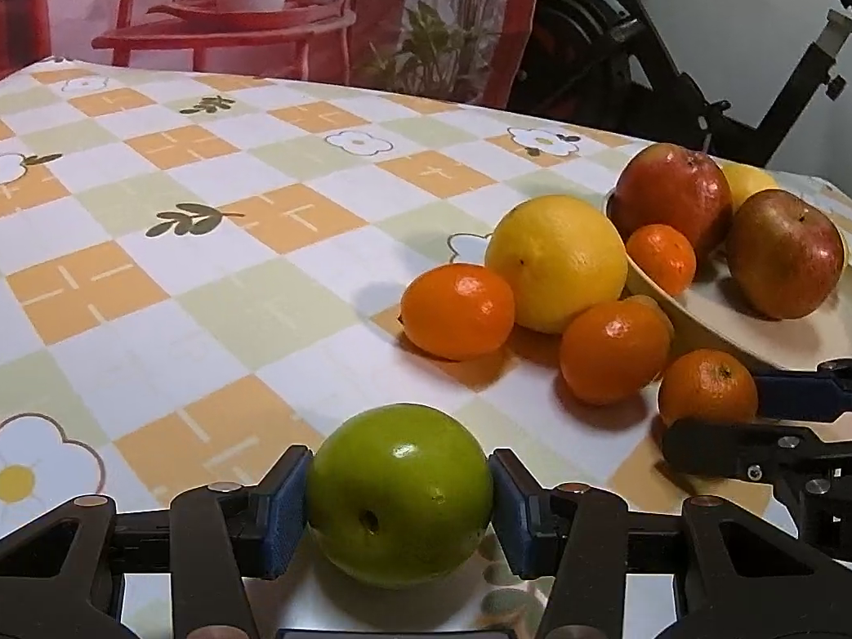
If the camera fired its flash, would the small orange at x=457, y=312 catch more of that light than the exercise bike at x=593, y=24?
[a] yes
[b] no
a
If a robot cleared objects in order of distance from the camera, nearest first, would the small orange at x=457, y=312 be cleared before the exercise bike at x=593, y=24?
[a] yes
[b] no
a
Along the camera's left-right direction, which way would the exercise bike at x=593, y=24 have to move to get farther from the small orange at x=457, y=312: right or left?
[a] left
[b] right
b
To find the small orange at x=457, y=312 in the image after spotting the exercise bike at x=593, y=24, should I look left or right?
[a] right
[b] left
b
